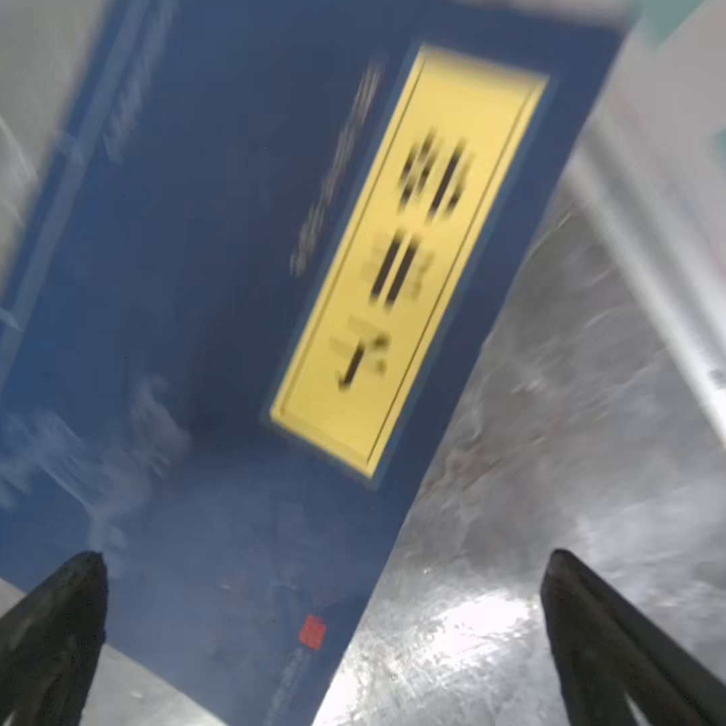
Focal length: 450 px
Q1. Tell me how wide the yellow label is. (Unit: centimetres) Leave out the unit.
A1. 3.0

Q2. What's the depth to the yellow label (centimetres)? Leave out the unit.
A2. 10.6

